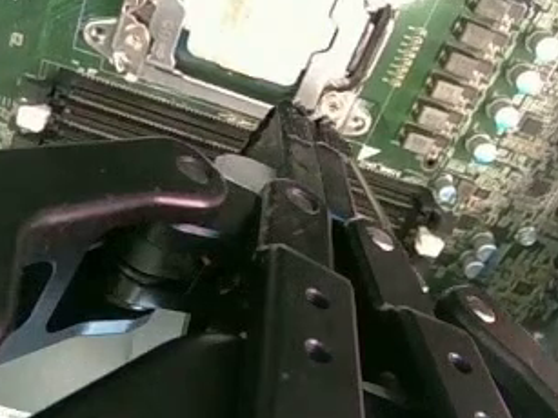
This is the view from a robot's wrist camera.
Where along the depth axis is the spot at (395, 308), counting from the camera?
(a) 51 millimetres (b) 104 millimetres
(b)
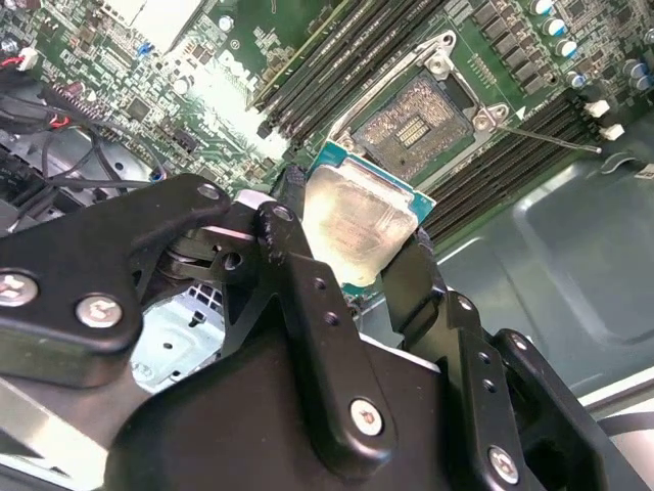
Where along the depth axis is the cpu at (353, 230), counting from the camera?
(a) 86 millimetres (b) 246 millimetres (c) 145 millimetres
(c)
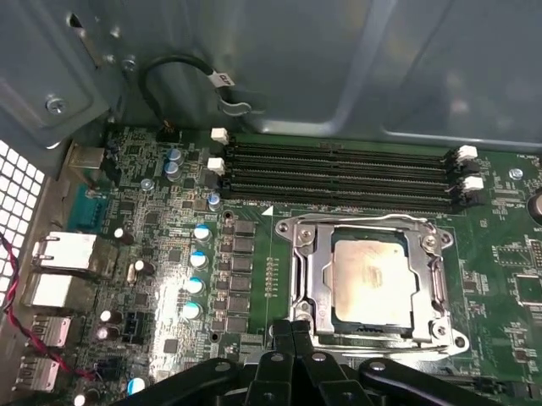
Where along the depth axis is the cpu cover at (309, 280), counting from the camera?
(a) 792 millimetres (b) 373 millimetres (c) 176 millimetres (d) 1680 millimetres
(c)
